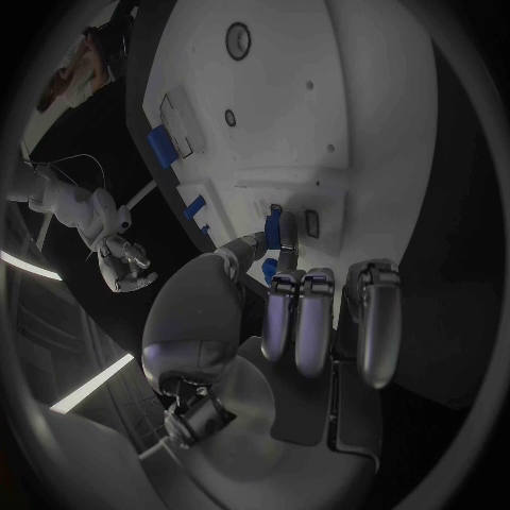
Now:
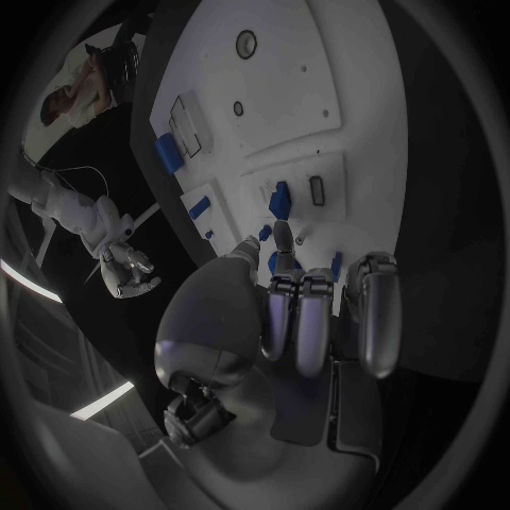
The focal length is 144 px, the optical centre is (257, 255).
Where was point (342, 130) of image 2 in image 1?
[348, 170]
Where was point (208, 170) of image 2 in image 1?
[203, 169]
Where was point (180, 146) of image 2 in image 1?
[173, 141]
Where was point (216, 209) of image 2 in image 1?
[211, 209]
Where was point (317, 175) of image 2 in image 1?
[313, 210]
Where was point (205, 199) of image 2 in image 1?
[201, 198]
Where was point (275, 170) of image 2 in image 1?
[270, 192]
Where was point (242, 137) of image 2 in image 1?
[235, 149]
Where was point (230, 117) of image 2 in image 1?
[221, 125]
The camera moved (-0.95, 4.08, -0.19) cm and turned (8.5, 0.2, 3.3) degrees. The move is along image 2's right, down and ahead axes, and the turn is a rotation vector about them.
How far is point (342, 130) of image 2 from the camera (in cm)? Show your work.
Match in image 1: (348, 170)
Lens distortion: too large to triangulate
Depth ≈ 8.4 cm
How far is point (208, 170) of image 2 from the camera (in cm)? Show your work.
Match in image 1: (203, 169)
Lens distortion: too large to triangulate
Depth ≈ 21.0 cm
